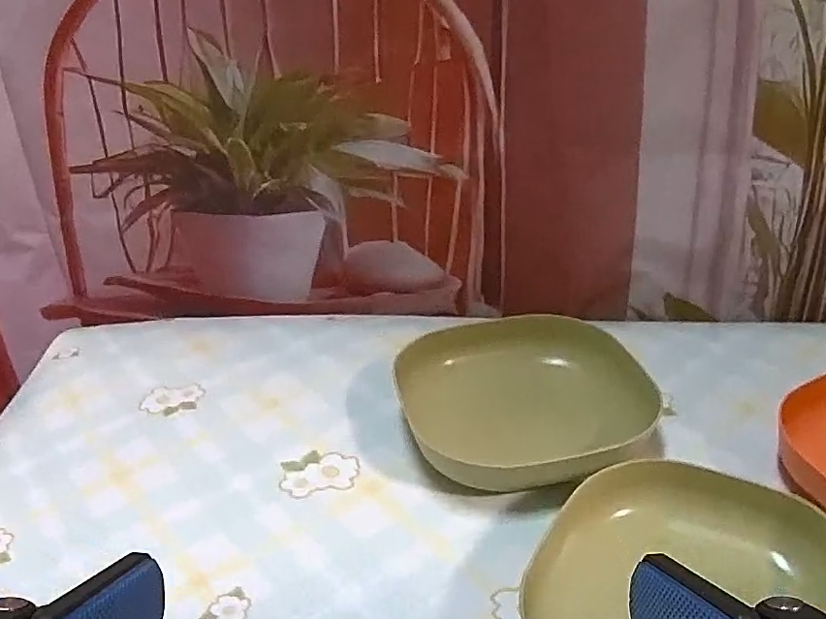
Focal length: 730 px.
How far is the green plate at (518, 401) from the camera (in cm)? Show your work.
Real size ≈ 14.6 cm
Edges: (407, 423), (648, 375)
Size in pixels = sqrt((648 - 407)^2 + (423 - 375)^2) = 246 px
Distance from the camera = focal length * real size / size in pixels = 730 * 14.6 / 246 = 43.3 cm
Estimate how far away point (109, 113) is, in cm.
56.9
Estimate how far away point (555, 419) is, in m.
0.422
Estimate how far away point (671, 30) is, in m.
0.466
